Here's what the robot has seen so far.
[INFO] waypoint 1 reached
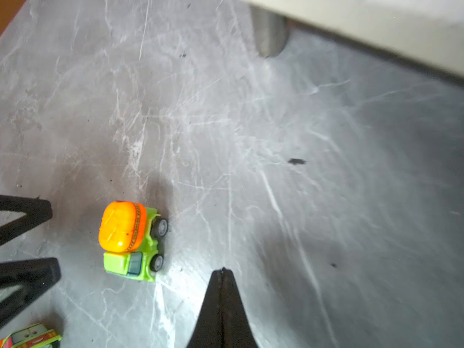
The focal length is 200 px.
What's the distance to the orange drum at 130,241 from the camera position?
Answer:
118 millimeters
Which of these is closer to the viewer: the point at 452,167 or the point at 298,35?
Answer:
the point at 452,167
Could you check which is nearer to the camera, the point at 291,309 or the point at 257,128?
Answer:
the point at 291,309
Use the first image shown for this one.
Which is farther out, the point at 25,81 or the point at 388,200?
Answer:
the point at 25,81
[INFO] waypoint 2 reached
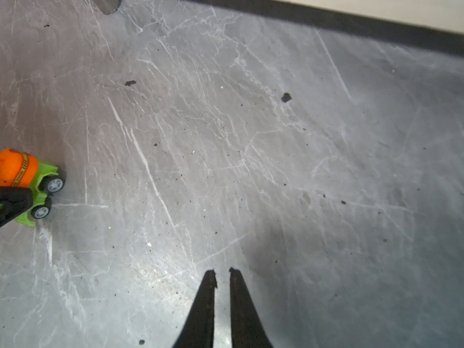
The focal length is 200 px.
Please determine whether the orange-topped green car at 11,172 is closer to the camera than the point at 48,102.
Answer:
yes
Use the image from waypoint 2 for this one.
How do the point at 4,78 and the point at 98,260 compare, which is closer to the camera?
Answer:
the point at 98,260
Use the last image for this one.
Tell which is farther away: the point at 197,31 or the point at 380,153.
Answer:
the point at 197,31
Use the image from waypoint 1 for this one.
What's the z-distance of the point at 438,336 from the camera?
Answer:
104 millimeters
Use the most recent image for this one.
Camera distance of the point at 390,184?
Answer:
122 millimeters
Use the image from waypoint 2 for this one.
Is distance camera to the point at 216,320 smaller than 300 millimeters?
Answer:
yes
